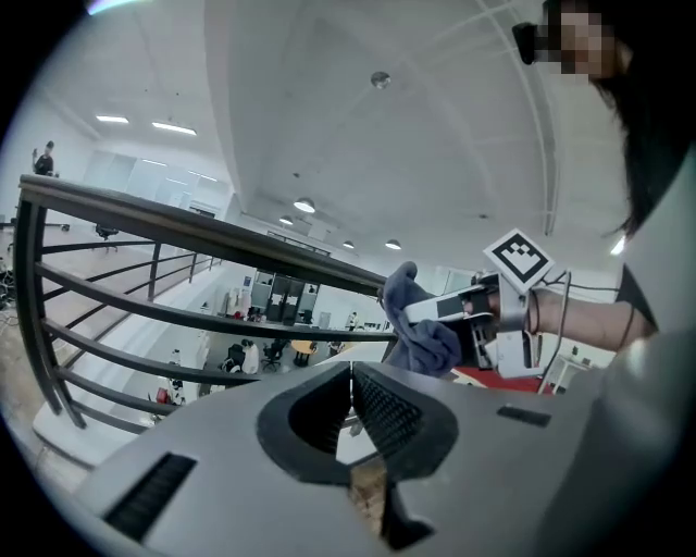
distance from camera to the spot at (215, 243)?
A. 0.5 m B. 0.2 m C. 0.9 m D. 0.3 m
D. 0.3 m

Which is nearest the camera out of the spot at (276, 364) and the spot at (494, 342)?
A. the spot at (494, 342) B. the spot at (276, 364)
A. the spot at (494, 342)

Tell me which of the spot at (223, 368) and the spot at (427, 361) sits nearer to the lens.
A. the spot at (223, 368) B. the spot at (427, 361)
B. the spot at (427, 361)

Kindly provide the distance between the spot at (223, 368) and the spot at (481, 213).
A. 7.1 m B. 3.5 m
A. 7.1 m

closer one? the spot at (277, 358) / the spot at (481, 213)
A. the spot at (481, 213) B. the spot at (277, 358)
A. the spot at (481, 213)

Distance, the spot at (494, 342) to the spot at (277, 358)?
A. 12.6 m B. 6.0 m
B. 6.0 m

